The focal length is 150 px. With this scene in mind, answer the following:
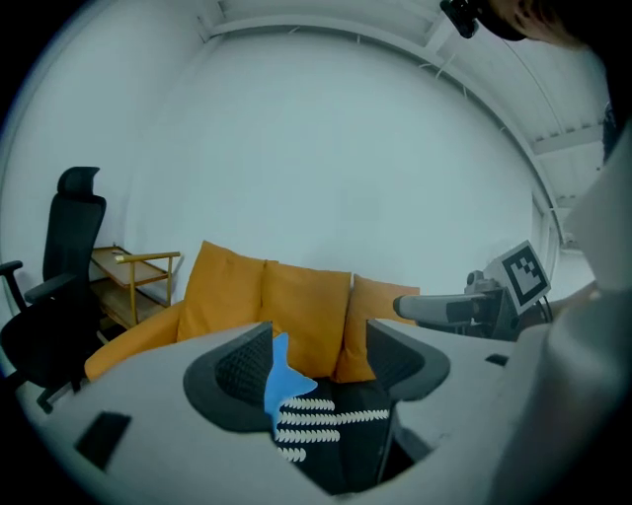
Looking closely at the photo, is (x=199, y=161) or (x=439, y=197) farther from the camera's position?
(x=439, y=197)

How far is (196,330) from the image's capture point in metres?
0.474

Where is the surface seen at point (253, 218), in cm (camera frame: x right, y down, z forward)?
(-31.8, -15.0, 67.4)

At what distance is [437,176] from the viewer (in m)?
0.714

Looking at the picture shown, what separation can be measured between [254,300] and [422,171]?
1.091 metres

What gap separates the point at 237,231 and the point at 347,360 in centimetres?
77.5

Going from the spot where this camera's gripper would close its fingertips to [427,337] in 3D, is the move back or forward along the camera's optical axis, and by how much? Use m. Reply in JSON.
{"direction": "back", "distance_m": 0.057}

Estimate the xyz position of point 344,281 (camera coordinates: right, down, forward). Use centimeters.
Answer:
(10.7, 14.0, 64.0)

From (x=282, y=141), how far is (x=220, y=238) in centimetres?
58.2

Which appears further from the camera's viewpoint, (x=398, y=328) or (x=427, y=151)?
(x=427, y=151)

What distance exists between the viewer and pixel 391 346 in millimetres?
63

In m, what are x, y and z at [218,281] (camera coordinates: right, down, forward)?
(-0.422, 0.134, 0.549)

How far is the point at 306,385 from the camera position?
0.375 metres

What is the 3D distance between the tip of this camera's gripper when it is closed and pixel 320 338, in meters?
0.528

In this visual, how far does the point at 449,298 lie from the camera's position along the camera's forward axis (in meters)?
0.115

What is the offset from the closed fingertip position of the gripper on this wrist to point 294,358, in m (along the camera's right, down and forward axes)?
(-0.106, 0.375, 0.396)

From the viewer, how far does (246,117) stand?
617mm

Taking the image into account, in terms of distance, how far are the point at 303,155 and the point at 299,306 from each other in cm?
69.7

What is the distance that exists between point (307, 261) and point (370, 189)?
0.478 m

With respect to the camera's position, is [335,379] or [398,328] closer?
[398,328]

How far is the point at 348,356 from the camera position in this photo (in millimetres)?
550

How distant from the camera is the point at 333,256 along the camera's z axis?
71.5cm

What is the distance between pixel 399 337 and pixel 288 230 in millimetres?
670

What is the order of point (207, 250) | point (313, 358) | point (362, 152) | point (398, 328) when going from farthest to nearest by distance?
point (362, 152)
point (207, 250)
point (313, 358)
point (398, 328)

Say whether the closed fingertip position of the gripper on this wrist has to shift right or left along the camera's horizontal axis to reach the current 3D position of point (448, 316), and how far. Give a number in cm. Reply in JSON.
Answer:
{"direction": "right", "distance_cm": 11.5}

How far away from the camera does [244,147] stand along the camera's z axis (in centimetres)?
63.7

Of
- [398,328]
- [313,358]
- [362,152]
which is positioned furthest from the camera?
[362,152]
